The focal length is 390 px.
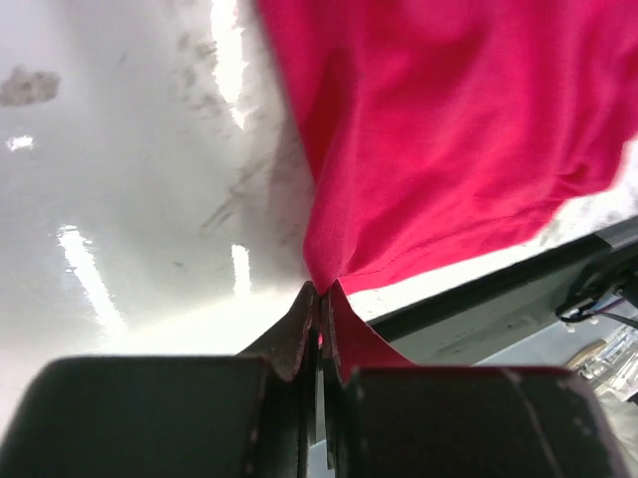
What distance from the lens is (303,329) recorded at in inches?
3.79

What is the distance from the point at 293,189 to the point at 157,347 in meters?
0.079

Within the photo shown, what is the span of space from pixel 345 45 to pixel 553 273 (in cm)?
28.2

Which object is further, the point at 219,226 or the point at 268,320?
the point at 268,320

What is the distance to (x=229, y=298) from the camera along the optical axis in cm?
14.4

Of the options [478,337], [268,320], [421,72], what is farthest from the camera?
[478,337]

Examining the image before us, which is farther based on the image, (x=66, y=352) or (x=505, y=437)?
(x=66, y=352)

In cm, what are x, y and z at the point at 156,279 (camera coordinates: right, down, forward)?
(-5.3, 1.2, 12.1)

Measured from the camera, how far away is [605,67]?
14.4cm

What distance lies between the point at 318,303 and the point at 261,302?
43mm

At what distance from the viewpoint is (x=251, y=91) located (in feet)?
0.312

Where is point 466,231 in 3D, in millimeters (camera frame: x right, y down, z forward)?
(67, -4, 184)

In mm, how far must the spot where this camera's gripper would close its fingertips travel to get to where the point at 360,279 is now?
25

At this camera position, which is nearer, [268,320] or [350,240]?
[350,240]

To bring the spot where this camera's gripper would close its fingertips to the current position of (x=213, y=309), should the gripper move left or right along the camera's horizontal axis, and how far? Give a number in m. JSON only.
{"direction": "left", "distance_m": 0.039}

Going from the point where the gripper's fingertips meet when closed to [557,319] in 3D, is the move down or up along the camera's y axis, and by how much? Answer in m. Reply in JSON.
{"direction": "down", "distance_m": 0.063}

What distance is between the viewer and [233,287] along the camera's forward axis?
14.1 centimetres

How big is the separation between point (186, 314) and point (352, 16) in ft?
0.355

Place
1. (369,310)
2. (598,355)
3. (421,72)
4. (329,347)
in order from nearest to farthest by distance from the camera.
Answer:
(329,347) < (421,72) < (369,310) < (598,355)

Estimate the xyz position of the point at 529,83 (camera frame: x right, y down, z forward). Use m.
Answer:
(0.071, -0.055, 0.134)

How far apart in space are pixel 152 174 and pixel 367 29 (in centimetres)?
6.4

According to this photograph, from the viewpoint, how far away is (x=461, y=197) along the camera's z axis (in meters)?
0.161

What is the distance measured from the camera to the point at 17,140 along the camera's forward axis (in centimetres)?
7.9

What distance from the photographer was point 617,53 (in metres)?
0.143

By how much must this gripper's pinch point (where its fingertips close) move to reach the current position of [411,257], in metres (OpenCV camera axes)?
(0.041, -0.011, 0.028)

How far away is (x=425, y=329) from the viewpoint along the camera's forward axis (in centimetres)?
25.4
